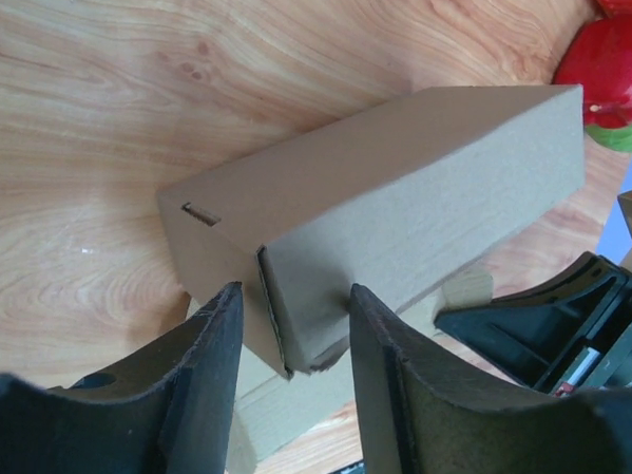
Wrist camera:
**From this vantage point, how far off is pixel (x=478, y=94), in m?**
0.237 m.

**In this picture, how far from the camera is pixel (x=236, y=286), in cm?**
13.6 cm.

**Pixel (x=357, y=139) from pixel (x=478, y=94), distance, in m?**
0.076 m.

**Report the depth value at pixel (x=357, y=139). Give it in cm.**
21.0 cm.

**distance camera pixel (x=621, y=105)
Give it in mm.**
386 mm.

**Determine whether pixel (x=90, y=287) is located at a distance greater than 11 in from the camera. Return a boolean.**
False

